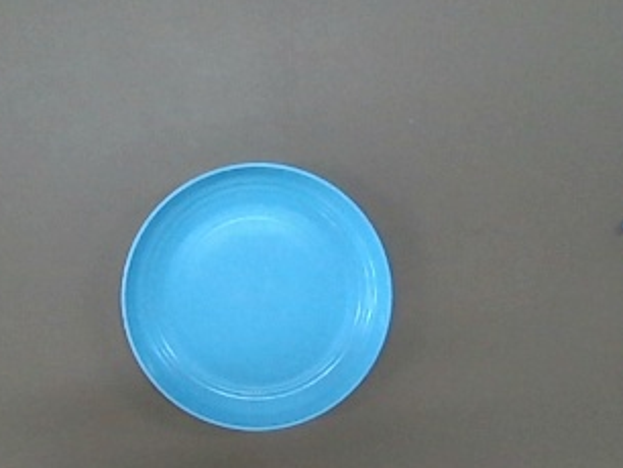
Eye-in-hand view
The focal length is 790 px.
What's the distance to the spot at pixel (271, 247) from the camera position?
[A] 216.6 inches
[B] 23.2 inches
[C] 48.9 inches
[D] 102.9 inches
B
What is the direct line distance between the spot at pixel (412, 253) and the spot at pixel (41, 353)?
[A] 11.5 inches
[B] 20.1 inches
A
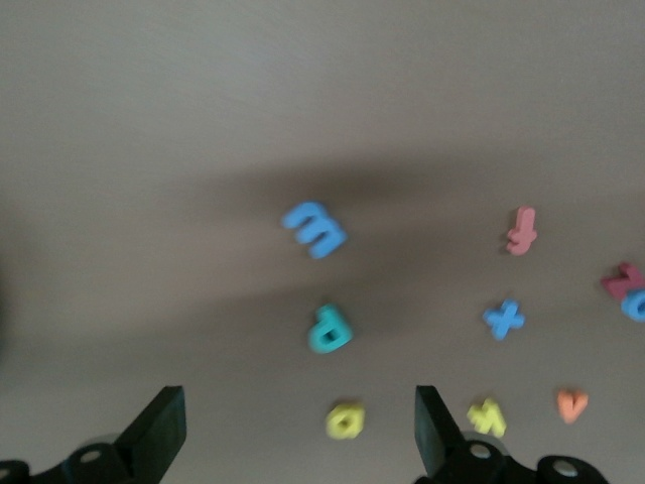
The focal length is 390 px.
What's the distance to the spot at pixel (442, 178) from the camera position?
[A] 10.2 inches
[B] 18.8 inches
A
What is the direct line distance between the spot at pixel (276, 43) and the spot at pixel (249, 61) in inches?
0.7 inches
